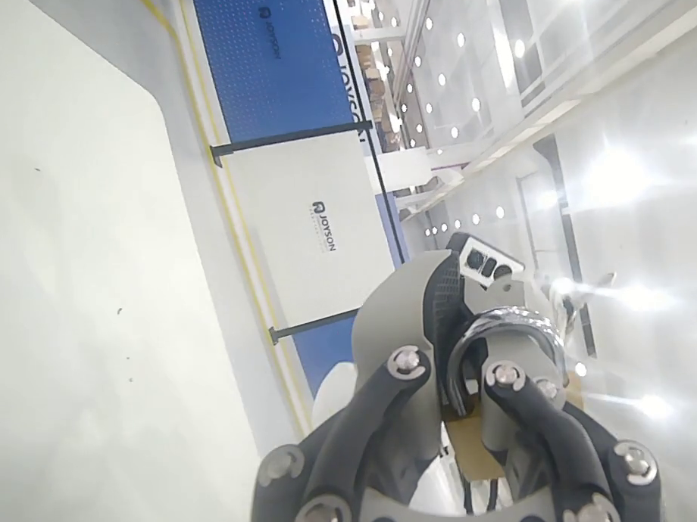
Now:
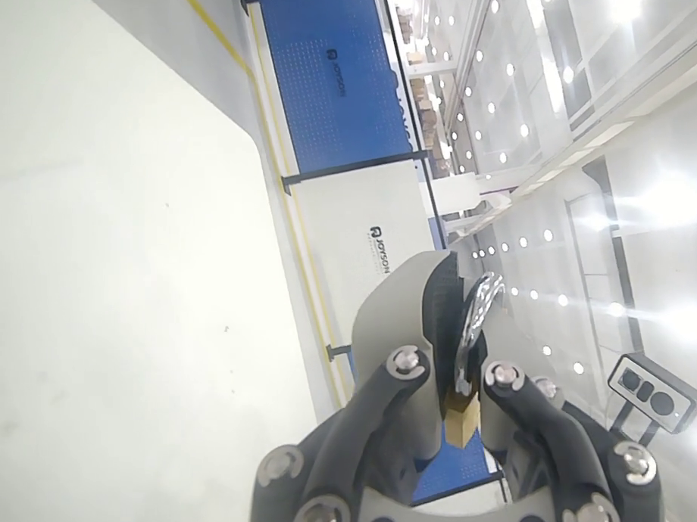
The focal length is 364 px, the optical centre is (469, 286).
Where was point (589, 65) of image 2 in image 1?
[540, 40]
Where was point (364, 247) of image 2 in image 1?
[306, 223]
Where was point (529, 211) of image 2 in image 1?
[481, 188]
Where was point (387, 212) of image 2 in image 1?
[331, 187]
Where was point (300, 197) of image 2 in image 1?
[232, 168]
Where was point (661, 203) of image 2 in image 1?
[607, 182]
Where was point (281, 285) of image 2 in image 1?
[193, 263]
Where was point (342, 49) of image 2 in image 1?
[277, 8]
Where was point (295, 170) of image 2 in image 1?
[225, 139]
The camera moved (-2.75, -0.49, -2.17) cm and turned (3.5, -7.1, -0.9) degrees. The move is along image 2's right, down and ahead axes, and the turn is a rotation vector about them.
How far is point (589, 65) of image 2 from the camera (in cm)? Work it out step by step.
Same point in image 1: (540, 40)
Lens distortion: small
With the camera's turn undone = (540, 40) rotated by (-3.5, 7.1, 0.9) degrees = (588, 65)
Parallax in x = 588 - 589 = -1 px, too small to triangulate
Depth: about 469.8 cm
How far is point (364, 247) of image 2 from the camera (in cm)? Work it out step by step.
Same point in image 1: (306, 223)
Lens distortion: small
With the camera's turn undone = (306, 223) rotated by (-3.5, 7.1, 0.9) degrees = (359, 246)
Parallax in x = 359 - 364 = -5 px, too small to triangulate
Depth: about 298.2 cm
